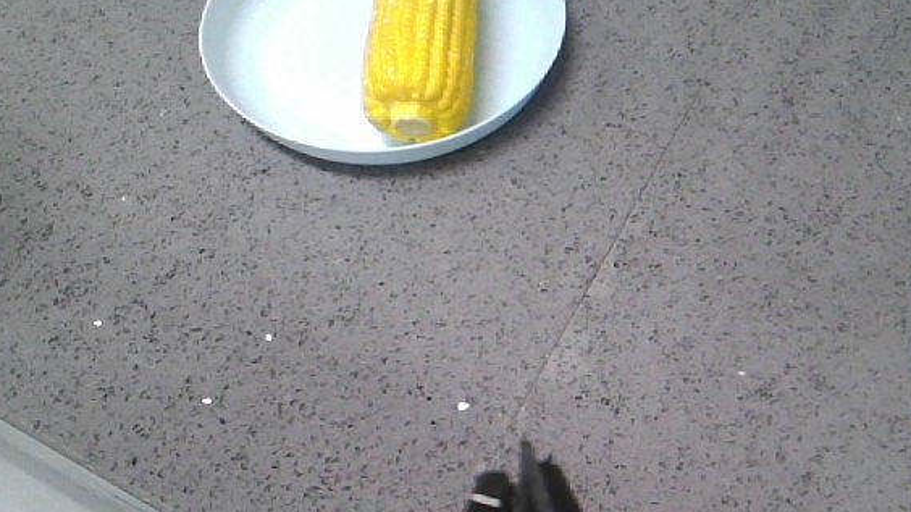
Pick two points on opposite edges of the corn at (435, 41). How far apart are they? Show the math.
Real span ~ 4.8 cm
Edges: (368, 37), (473, 44)
Span in pixels = sqrt((473 - 368)**2 + (44 - 37)**2) = 105 px
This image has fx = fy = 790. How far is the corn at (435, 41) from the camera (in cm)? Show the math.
Distance from the camera = focal length * real span / span in pixels = 790 * 4.8 / 105 = 36.1 cm
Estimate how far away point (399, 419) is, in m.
0.315
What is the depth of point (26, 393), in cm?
32.3
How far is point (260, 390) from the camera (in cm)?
32.3
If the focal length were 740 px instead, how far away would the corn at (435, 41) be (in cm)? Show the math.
Distance from the camera = focal length * real span / span in pixels = 740 * 4.8 / 105 = 33.8 cm
